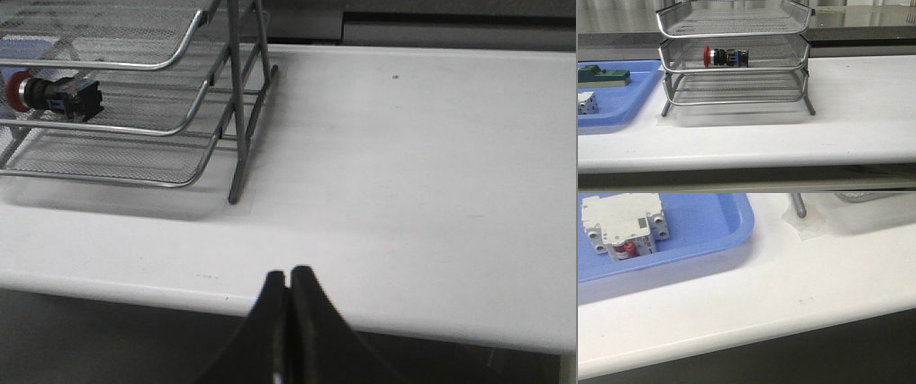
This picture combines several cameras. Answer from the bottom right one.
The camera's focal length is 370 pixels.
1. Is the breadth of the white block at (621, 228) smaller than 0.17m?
yes
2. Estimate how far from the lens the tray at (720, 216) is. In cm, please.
about 39.9cm
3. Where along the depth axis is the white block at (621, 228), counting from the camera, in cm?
about 34.9cm
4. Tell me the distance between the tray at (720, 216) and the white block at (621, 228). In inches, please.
about 4.2in
